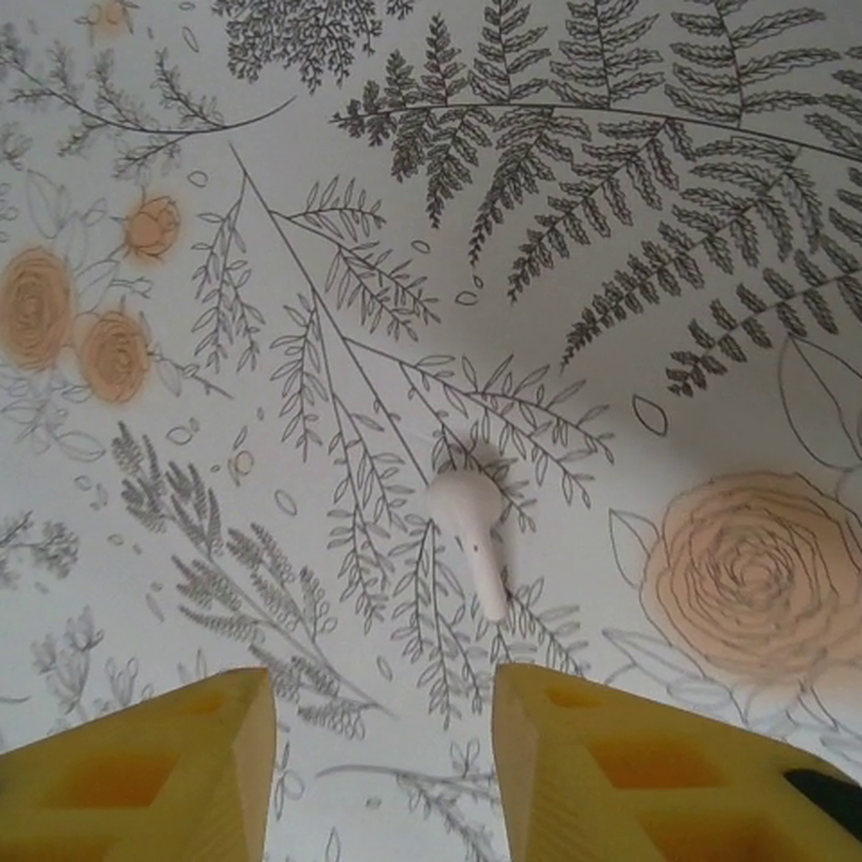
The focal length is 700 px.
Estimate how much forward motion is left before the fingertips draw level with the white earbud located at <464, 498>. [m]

0.062

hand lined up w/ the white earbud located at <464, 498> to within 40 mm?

Yes

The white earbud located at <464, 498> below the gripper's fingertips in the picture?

No

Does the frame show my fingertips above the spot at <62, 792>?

Yes

